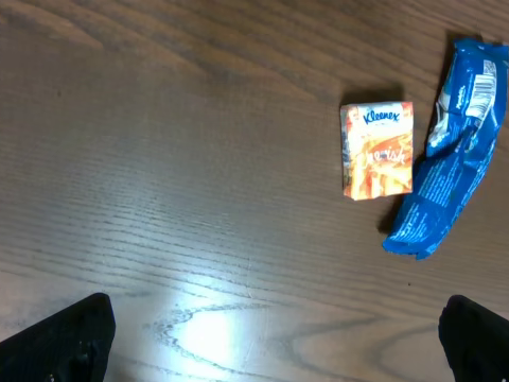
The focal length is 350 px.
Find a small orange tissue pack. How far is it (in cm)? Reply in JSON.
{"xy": [376, 123], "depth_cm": 26.1}
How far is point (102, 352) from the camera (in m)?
0.09
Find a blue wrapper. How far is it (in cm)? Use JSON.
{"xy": [471, 101], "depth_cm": 27.3}
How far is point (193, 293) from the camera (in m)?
0.29
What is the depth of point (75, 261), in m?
0.27
